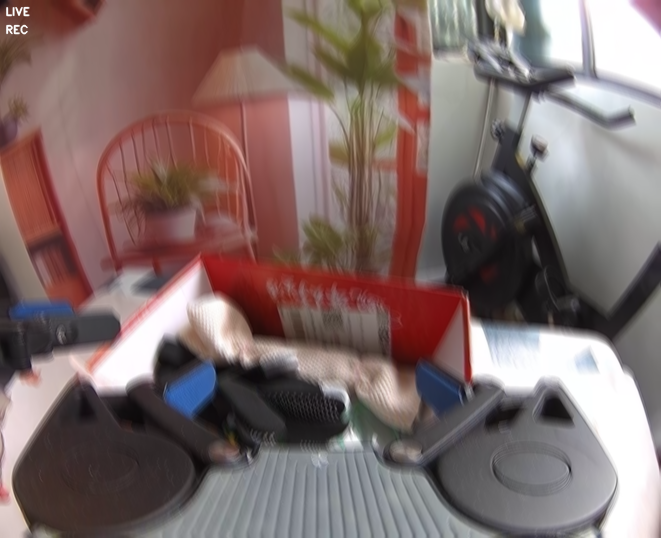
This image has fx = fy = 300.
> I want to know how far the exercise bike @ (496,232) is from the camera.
around 87.2 centimetres
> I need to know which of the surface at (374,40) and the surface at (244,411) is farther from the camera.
the surface at (374,40)
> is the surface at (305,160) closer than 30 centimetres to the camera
no
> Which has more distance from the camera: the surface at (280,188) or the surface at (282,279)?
the surface at (280,188)
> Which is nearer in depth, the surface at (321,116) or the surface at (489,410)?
the surface at (489,410)
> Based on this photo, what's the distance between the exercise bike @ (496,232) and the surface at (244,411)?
around 96.9 centimetres
